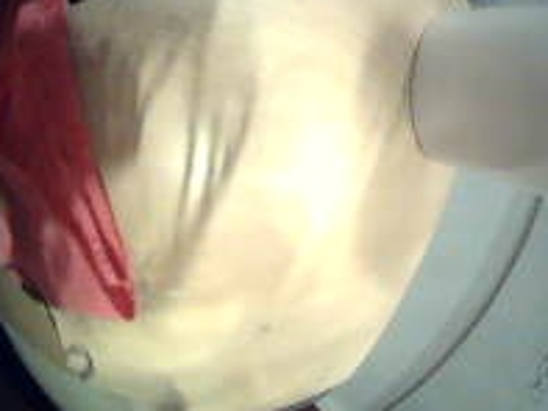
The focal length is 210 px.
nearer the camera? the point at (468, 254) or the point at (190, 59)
the point at (190, 59)
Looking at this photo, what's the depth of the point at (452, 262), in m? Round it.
roughly 0.57 m
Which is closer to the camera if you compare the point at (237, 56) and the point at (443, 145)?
the point at (237, 56)
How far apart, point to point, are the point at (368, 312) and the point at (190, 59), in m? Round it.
roughly 0.34 m
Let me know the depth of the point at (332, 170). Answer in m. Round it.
roughly 0.14 m
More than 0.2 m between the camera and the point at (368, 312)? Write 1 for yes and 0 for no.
1
